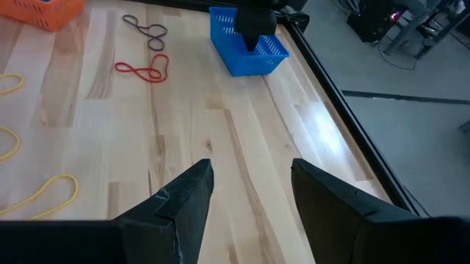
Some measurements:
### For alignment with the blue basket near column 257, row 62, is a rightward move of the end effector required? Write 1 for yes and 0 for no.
1

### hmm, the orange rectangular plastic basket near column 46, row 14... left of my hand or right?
left

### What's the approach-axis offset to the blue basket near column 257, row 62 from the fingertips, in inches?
approximately 13.6 in

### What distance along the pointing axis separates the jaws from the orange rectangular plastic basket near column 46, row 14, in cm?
approximately 29.6 cm

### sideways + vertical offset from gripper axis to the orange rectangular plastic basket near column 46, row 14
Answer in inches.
left by 11.5 in / up by 3.7 in

